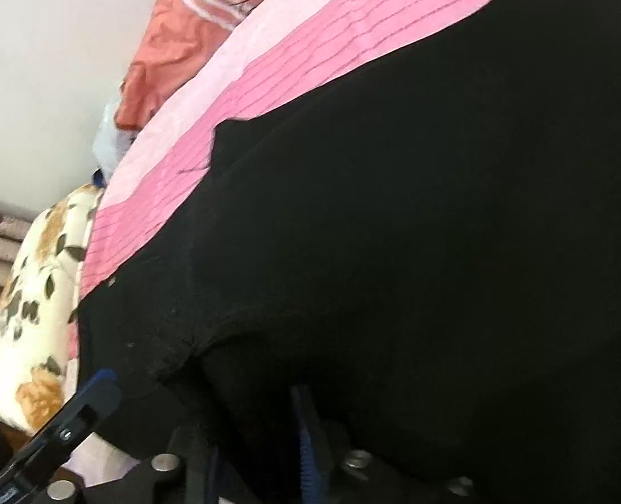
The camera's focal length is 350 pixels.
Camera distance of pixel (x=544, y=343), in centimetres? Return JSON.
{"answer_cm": 7.9}
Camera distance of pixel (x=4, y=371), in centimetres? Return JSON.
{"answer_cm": 53.9}
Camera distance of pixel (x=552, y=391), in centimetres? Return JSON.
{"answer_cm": 7.2}
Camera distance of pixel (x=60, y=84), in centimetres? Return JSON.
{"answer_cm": 55.4}
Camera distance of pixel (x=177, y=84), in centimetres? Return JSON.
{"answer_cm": 47.0}
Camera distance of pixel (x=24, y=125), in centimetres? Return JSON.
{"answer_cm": 61.7}
